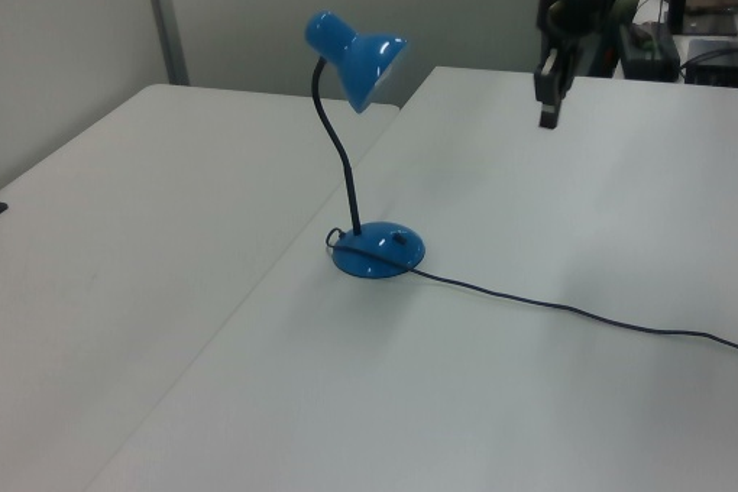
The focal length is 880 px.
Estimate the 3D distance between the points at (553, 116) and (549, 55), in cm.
9.4
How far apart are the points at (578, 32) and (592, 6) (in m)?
0.033
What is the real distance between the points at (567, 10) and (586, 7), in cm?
2.3
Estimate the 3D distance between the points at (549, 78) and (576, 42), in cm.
8.7
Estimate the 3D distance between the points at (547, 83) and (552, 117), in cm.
7.1
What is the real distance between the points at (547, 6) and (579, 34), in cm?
5.1
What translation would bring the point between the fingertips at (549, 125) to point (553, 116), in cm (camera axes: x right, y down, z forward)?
0.2, -0.7, -1.9
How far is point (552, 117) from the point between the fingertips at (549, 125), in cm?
2.4
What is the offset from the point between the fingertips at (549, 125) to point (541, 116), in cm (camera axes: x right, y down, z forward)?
-1.3, -0.7, -1.9
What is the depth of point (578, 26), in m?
1.058
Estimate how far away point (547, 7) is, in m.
1.060
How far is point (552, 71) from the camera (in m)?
1.069
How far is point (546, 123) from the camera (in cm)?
115.3
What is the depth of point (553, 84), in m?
1.081
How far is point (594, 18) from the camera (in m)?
1.061
